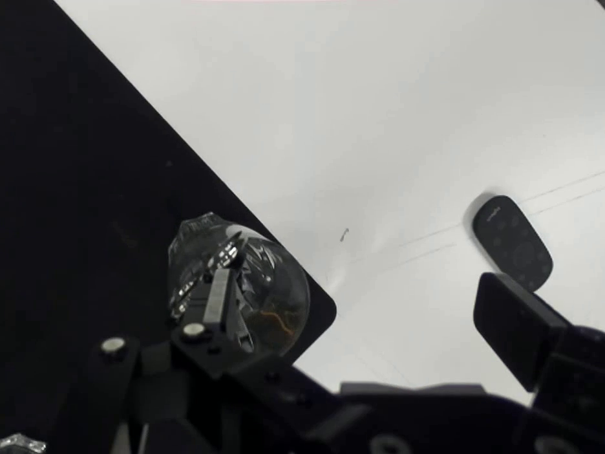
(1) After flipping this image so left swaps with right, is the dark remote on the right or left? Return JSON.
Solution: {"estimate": "left"}
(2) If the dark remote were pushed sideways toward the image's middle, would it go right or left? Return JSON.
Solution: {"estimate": "left"}
